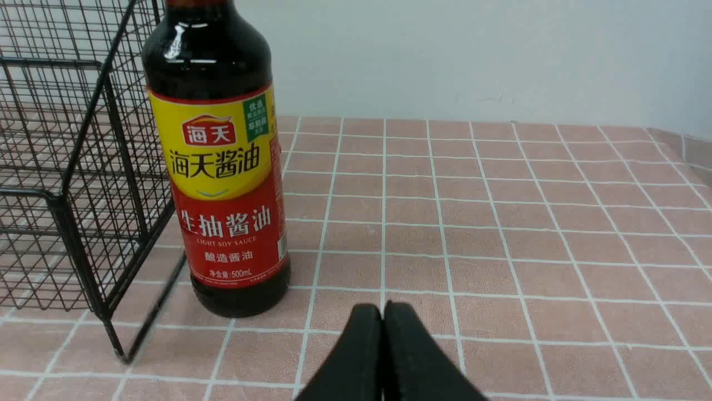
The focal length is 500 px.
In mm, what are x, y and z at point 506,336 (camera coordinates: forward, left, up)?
(324, -90, -81)

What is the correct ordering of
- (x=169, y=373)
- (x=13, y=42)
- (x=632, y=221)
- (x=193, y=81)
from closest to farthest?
(x=193, y=81) → (x=169, y=373) → (x=632, y=221) → (x=13, y=42)

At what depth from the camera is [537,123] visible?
59.6 centimetres

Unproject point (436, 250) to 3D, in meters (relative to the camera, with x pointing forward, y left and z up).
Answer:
(0.397, -0.055, -0.032)

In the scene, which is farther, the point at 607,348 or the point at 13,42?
the point at 13,42

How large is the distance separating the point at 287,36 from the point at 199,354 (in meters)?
0.366

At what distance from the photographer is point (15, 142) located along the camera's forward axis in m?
0.534

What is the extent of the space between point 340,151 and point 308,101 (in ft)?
0.327

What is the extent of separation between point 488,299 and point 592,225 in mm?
139

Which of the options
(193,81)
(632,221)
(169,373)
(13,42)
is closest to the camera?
(193,81)

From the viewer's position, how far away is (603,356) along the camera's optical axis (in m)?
0.312

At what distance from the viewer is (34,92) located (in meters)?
0.597

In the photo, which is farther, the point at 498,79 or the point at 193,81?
the point at 498,79

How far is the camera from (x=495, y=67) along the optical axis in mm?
564

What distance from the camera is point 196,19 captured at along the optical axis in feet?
0.769

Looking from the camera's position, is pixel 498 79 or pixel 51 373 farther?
pixel 498 79

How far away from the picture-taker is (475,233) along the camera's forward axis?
41.6cm

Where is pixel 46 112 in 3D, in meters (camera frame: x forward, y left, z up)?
(0.603, 0.381, 0.115)

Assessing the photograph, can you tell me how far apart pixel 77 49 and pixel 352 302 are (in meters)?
0.430

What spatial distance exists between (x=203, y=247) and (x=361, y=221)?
0.162 metres

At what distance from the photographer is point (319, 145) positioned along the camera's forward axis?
0.546 metres

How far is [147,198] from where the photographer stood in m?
0.433

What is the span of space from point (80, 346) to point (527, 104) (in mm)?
502
